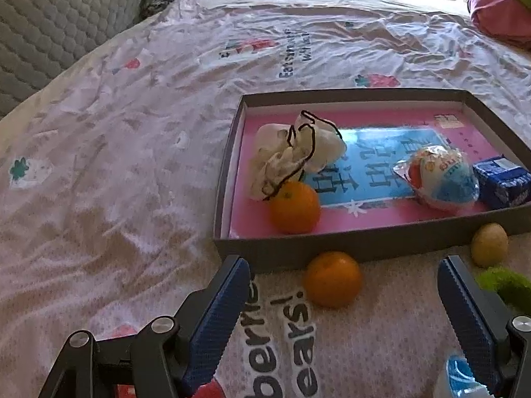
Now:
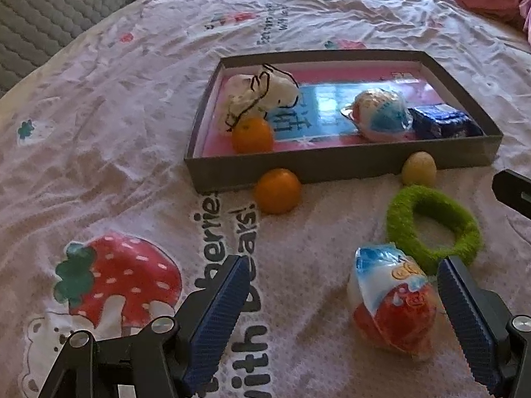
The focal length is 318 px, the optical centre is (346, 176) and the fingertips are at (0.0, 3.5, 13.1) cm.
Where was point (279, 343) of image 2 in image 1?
out of view
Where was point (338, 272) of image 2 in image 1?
[415, 379]
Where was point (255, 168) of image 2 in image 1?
[303, 250]
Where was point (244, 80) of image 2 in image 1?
[278, 132]
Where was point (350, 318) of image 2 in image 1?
out of view
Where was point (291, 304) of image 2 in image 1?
out of view
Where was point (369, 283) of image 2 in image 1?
out of view
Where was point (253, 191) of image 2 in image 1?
[300, 276]
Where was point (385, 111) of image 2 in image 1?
[453, 177]
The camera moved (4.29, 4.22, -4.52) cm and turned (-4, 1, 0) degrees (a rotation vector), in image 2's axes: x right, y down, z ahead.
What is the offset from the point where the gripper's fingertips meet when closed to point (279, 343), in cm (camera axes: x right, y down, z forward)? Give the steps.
In image 1: out of view, so can't triangulate
Depth ≈ 17.4 cm
Right of the camera ≈ -4.1 cm
Down from the camera ≈ 10.3 cm
Offset = (right, down, depth) - fingertips = (-4.1, 10.3, 17.4) - (0.0, 3.5, 13.1) = (-4.1, 6.8, 4.3) cm
If I closed now, would that point be between the fingertips? no
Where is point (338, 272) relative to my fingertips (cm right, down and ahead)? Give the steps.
In image 1: (415, 379)
Lens distortion: too large to triangulate
Depth ≈ 21.1 cm
Right of the camera ≈ -0.5 cm
Down from the camera ≈ 6.6 cm
Offset = (right, down, depth) - fingertips = (-0.5, 6.6, 21.1) - (0.0, 3.5, 13.1) = (-0.5, 3.1, 8.0) cm
If I closed now, would that point be between the fingertips? no
